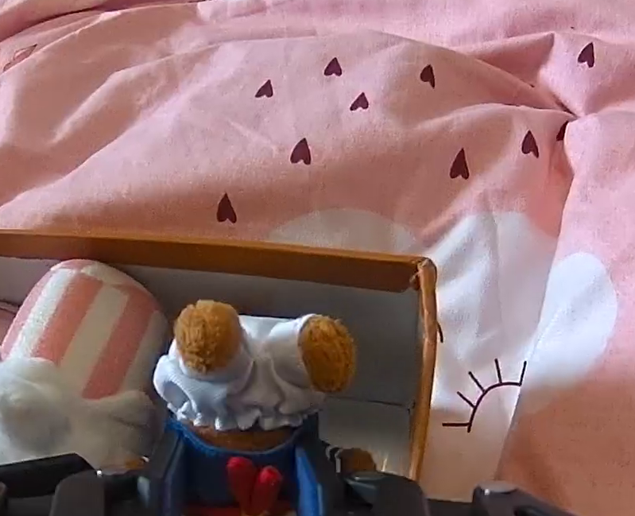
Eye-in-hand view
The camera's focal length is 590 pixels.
camera to the point at 207,159 distance pls
=> approx. 29.1 cm
Would you say the point at 142,112 lies more than 52 cm from where the camera is? (yes/no)
=> no
Of the point at 603,447 and the point at 211,215, which sits deeper in the scene?
=> the point at 211,215
What's the distance to the point at 212,290 from the camera position?
=> approx. 19.6 cm
